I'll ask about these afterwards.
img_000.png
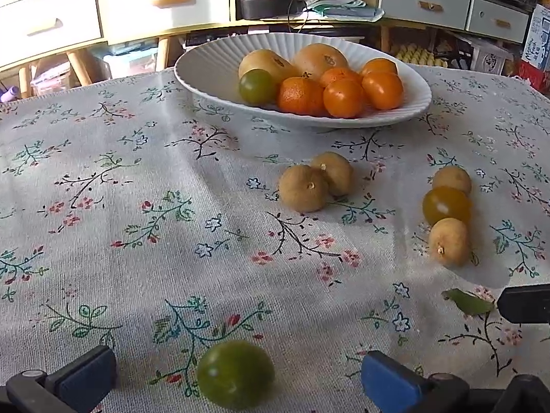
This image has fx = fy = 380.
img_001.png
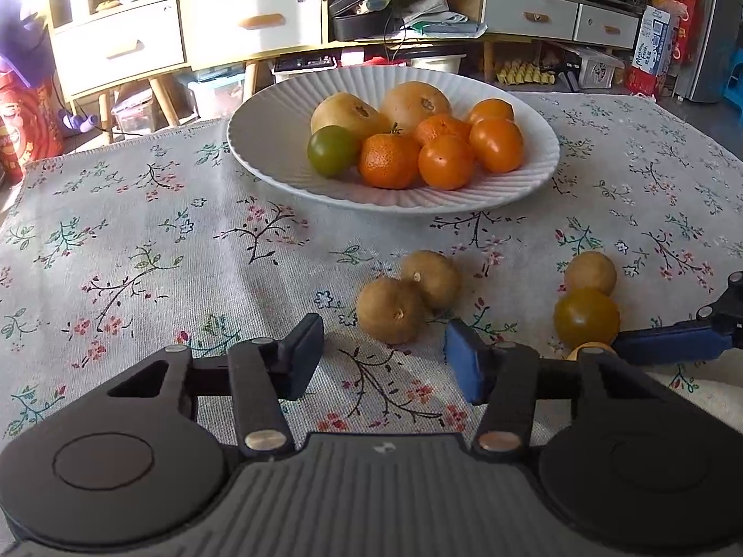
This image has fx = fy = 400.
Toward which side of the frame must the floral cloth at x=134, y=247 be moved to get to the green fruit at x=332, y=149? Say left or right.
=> right
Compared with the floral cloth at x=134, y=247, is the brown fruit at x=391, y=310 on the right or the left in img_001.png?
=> right
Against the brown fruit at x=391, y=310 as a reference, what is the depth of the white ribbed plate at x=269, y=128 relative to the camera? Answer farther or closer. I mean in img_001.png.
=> farther
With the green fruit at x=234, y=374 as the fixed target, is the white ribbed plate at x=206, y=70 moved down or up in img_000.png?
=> down
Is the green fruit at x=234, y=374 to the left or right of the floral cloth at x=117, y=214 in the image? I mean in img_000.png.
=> right
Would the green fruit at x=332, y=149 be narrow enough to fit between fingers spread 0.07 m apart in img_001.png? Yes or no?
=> yes
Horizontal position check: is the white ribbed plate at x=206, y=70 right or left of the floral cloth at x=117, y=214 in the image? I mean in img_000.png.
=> right
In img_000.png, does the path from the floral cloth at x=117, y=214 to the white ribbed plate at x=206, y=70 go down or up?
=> up
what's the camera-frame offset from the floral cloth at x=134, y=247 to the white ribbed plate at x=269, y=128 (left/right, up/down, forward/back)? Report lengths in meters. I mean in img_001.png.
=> 0.065 m to the right, then 0.076 m up, then 0.054 m forward
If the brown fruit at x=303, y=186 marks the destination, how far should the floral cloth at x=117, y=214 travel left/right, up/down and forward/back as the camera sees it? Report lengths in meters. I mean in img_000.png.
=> 0.102 m to the right, then 0.014 m up, then 0.006 m back
